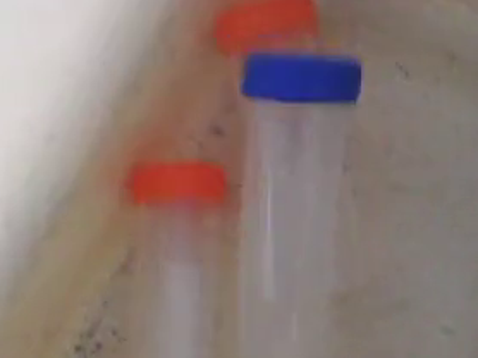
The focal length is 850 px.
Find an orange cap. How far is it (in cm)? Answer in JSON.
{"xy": [282, 14], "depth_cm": 31.5}
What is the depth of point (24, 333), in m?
0.307
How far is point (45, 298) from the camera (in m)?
0.309
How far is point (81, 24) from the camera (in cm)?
23.9
